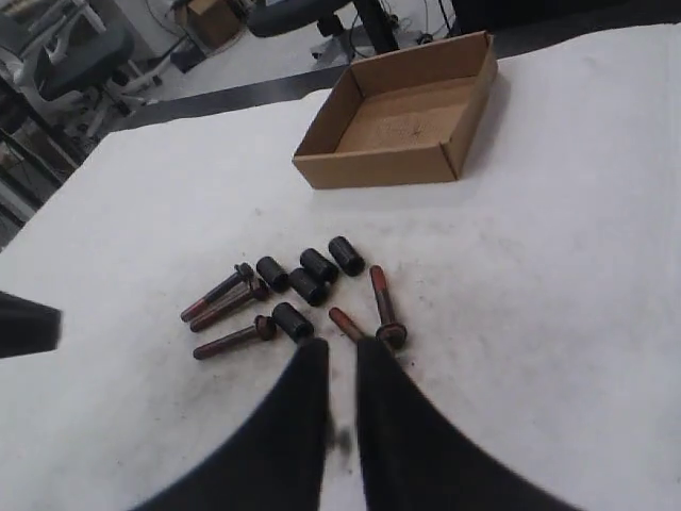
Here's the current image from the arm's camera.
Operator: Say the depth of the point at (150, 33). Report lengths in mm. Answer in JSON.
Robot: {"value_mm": 3498}
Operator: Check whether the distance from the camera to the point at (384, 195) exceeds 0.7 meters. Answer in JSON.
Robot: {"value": false}
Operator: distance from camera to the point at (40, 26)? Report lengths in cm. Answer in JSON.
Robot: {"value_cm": 249.1}
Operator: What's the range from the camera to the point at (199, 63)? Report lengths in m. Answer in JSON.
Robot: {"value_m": 3.411}
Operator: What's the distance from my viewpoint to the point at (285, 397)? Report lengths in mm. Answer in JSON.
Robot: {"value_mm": 89}
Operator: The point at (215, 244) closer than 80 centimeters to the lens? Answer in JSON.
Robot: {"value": true}
